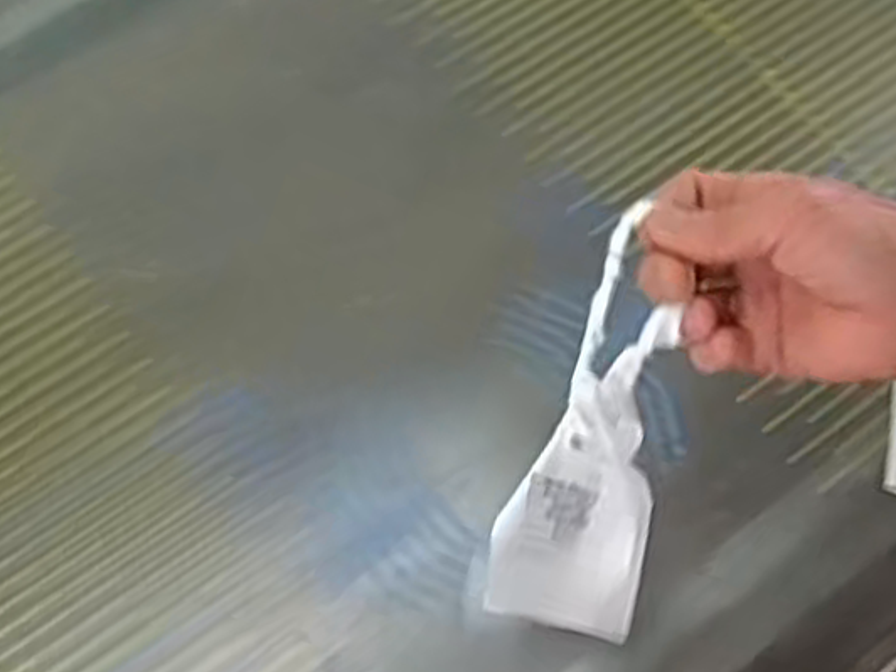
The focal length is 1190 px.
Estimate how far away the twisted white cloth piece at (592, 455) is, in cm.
50.3
